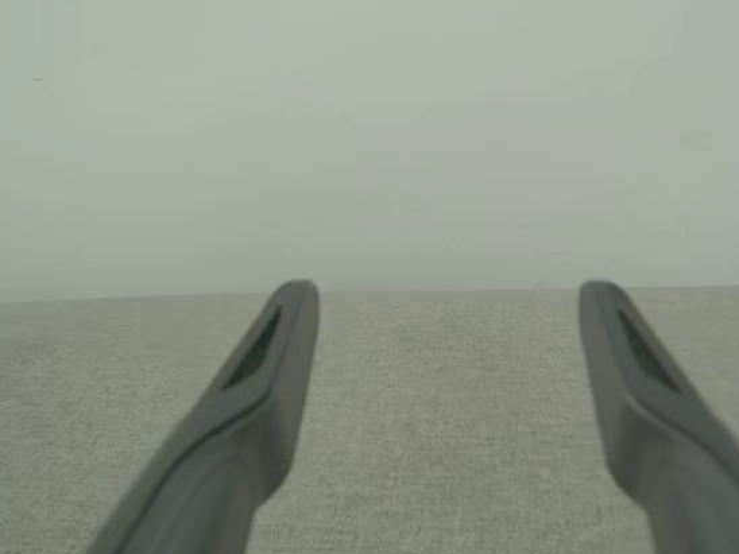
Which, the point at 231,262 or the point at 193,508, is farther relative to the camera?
the point at 231,262

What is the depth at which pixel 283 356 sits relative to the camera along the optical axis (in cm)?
9.4

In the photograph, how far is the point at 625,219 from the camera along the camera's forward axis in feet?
2.070

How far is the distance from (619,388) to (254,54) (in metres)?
0.623

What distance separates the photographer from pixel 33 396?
41.5cm

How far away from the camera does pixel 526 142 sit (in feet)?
2.034

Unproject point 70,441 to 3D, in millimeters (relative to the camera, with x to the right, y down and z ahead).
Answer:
(-157, 87, 364)

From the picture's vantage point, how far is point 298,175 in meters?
0.683

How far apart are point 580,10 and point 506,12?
6.6 centimetres

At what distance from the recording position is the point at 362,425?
0.343 metres

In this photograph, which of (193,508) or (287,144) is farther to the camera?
(287,144)

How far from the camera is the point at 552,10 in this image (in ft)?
1.862

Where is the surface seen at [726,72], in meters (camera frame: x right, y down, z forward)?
(0.322, -0.187, 0.556)

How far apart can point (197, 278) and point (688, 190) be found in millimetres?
532

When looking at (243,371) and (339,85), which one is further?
(339,85)

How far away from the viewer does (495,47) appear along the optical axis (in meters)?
0.591

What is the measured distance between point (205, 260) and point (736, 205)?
1.839 feet

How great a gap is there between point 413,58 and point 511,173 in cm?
14.5

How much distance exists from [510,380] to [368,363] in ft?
0.285

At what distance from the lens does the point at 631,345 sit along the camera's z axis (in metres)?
0.088

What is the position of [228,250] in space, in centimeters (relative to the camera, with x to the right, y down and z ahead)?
(-15.3, -3.1, 73.7)

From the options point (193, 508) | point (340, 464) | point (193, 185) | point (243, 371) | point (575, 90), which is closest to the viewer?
point (193, 508)

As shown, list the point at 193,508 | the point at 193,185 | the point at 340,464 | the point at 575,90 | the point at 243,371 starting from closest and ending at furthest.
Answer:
1. the point at 193,508
2. the point at 243,371
3. the point at 340,464
4. the point at 575,90
5. the point at 193,185
